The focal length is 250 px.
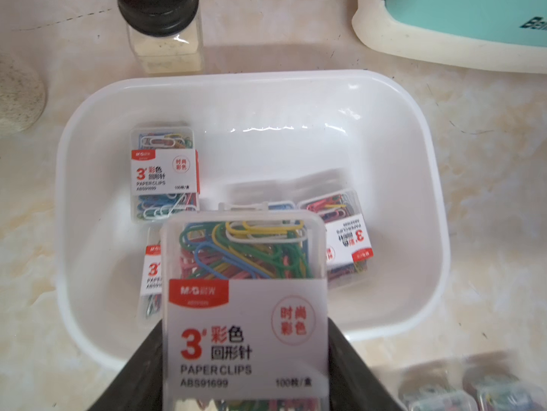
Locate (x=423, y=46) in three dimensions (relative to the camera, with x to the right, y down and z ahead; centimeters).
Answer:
(13.3, -13.5, 24.1)

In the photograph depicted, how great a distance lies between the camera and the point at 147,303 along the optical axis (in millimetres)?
158

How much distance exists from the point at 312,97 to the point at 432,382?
241 millimetres

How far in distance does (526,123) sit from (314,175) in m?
0.217

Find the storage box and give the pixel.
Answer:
(268, 75)

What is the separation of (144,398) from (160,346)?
0.012 m

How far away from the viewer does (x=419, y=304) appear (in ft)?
0.608

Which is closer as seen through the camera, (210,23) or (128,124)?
(128,124)

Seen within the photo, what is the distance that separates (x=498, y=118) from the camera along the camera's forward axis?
0.880 ft

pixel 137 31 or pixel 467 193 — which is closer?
pixel 137 31

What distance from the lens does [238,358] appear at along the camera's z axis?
72 millimetres

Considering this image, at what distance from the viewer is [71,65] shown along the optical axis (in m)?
0.191

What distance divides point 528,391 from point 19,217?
43.2cm

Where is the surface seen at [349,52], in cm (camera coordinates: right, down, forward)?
(7.0, -13.5, 24.3)

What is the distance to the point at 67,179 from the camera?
13.1 cm

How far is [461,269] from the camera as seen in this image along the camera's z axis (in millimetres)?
252

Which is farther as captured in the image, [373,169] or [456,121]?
[456,121]

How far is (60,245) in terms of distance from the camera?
5.07 inches
